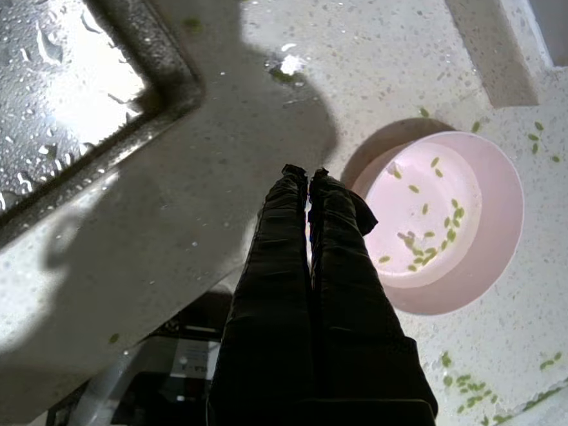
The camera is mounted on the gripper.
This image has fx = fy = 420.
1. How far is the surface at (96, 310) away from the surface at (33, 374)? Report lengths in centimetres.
They're about 6.1 cm apart.
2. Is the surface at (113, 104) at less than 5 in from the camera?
no
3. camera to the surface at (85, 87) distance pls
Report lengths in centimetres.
About 26.2 cm.
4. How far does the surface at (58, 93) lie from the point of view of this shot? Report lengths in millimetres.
It's 259 mm away.
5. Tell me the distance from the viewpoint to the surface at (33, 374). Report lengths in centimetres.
About 27.5 cm from the camera.
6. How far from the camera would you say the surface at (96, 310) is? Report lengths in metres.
Maybe 0.281 m.
